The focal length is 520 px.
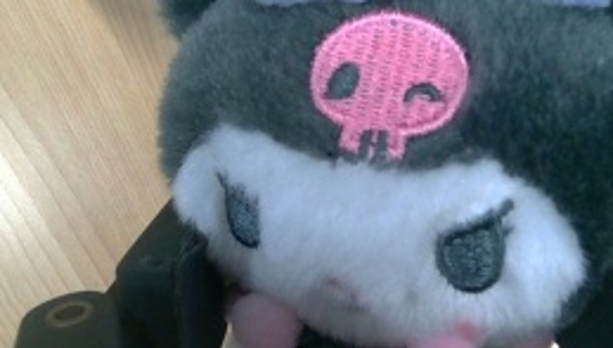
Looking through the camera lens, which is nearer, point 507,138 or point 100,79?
point 507,138

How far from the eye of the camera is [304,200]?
6.4 centimetres

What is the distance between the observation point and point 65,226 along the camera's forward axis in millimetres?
291

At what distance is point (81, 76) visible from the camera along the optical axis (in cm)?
29.1

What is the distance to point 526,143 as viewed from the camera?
5.7cm

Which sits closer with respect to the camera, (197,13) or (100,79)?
(197,13)

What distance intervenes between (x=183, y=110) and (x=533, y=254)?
48 mm

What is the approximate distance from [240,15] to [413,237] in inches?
1.34

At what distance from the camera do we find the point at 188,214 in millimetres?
77

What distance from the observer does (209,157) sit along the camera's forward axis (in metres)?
0.07

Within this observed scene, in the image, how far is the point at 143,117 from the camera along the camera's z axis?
290 millimetres

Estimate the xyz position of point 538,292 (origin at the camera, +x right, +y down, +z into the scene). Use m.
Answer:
(0.030, 0.015, 0.064)

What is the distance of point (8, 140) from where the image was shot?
0.958 feet

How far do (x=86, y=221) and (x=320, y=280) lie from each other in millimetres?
255

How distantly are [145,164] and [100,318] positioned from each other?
232 mm

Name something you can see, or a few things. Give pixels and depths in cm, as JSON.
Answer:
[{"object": "plush toy", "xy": [394, 166], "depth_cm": 6.0}]

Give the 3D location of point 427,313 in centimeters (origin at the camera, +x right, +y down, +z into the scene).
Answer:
(1.6, 1.8, 6.6)

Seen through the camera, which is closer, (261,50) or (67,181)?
(261,50)
